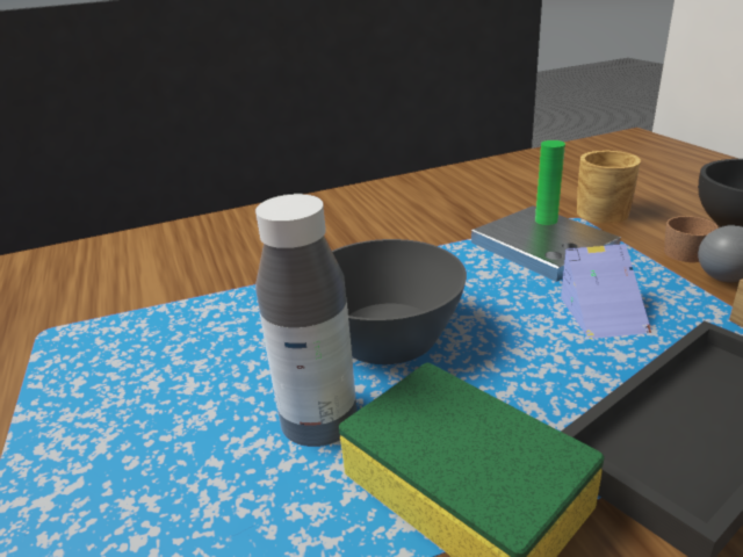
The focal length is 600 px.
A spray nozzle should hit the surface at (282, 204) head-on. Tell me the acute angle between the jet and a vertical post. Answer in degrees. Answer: 0 degrees
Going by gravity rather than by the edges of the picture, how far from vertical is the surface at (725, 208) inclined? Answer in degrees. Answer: 15 degrees
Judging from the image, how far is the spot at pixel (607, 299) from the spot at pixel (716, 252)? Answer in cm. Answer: 9 centimetres
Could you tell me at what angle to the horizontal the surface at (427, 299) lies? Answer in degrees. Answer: 63 degrees
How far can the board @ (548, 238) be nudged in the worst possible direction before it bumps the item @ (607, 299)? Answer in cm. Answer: 2 centimetres
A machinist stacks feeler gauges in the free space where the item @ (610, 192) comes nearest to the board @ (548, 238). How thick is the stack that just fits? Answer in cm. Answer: 3 centimetres
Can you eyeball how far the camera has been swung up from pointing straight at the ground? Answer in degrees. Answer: 61 degrees
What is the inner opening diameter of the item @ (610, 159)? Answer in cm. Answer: 4 centimetres
